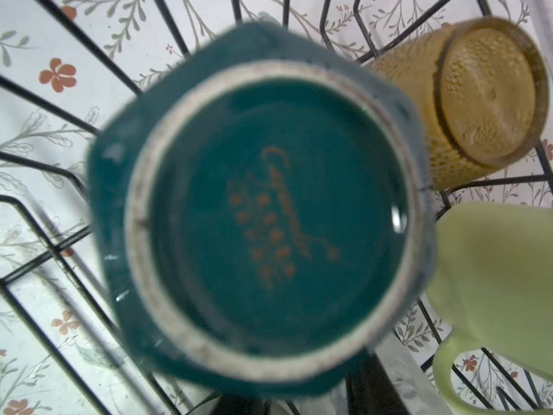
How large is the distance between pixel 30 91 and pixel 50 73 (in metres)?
0.014

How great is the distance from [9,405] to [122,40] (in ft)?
0.666

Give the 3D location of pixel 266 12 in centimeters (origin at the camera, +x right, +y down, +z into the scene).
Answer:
(-0.5, -11.8, 17.2)

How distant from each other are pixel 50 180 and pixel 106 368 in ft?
0.355

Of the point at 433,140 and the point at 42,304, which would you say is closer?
the point at 433,140

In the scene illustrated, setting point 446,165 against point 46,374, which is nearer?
point 446,165

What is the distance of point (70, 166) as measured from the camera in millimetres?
169

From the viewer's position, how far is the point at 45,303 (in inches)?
6.88

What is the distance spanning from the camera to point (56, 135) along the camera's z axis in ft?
0.546

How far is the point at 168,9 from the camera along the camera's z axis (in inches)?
6.52

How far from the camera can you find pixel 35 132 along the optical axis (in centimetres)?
16.5

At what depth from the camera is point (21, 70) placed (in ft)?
0.529

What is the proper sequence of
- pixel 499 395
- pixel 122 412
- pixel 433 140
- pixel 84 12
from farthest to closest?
1. pixel 499 395
2. pixel 122 412
3. pixel 84 12
4. pixel 433 140

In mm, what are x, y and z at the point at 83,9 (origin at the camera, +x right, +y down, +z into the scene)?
(-107, -104, 161)

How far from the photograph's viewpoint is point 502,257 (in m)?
0.127

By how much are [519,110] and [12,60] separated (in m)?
0.244

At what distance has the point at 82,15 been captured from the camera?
0.529 feet

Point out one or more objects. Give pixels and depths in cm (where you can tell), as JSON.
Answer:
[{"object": "amber tumbler", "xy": [479, 99], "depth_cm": 8.6}, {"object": "teal mug", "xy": [272, 212]}]
